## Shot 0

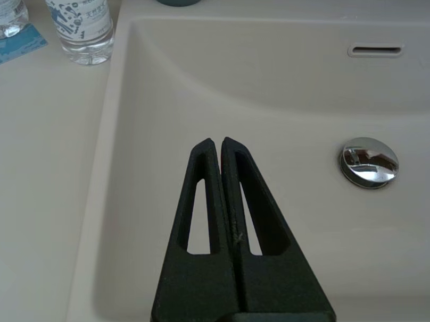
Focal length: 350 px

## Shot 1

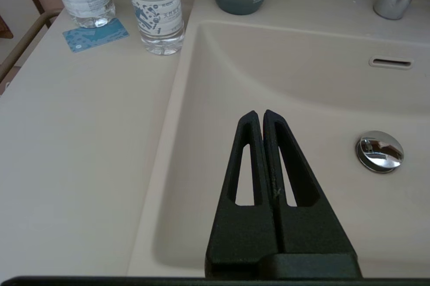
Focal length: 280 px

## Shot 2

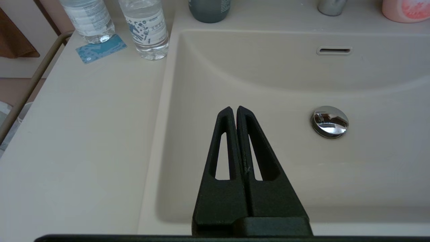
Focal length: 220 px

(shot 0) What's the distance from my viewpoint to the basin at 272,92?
44.9 centimeters.
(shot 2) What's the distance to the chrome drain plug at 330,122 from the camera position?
41.7 centimeters.
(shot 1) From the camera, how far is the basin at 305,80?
45.0 centimeters.
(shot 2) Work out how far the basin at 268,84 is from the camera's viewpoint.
45.9 centimeters.
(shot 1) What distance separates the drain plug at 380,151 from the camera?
42.5 centimeters.
